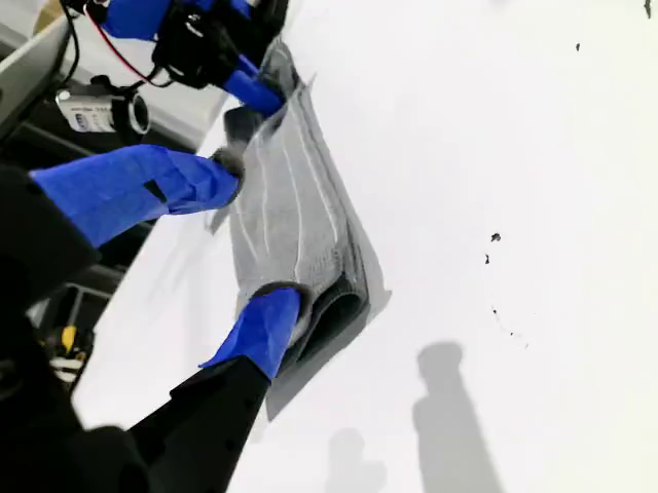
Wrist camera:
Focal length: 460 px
(1) Quick one: the spot at (470, 276) or the spot at (520, 37), which is farther out from the camera?
Solution: It would be the spot at (520, 37).
(2) How far does the spot at (427, 289) lie from the point of view of this shot? Use cm.
Solution: Its depth is about 19.5 centimetres.
(3) If you stretched a string from the spot at (520, 37) straight to the spot at (506, 411), how long would it be? Use cm.
Solution: Approximately 16.0 centimetres.
(4) Depth to the spot at (443, 81), please. Use cm.
Solution: Looks like 24.5 centimetres.
(5) For the spot at (416, 299) and the spot at (506, 411), how much farther from the camera is the first? Use cm.
Solution: About 5.2 centimetres.
(6) Looking at this photo, what's the depth of the spot at (380, 395)? Use cm.
Solution: Maybe 19.2 centimetres.
